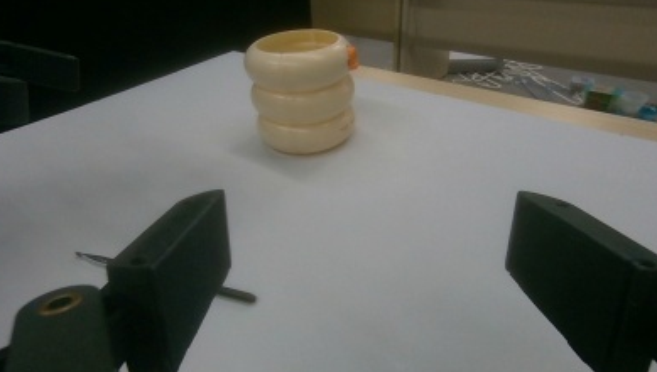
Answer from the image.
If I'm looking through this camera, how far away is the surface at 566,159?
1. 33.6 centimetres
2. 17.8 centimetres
1. 33.6 centimetres
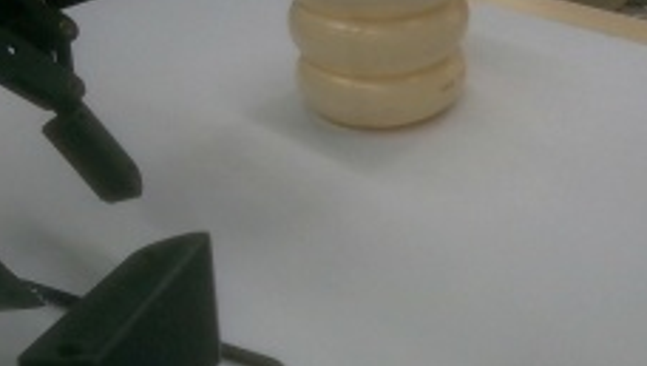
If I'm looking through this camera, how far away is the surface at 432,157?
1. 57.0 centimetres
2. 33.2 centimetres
2. 33.2 centimetres
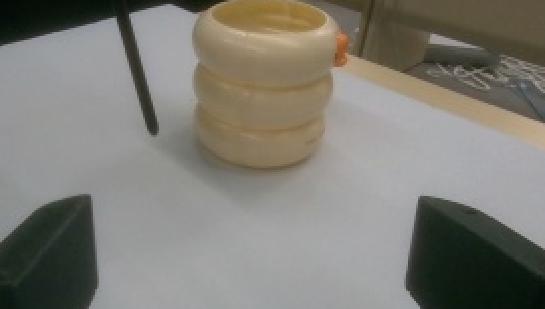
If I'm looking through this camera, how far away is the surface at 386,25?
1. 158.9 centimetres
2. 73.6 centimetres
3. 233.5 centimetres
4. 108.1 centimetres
1. 158.9 centimetres
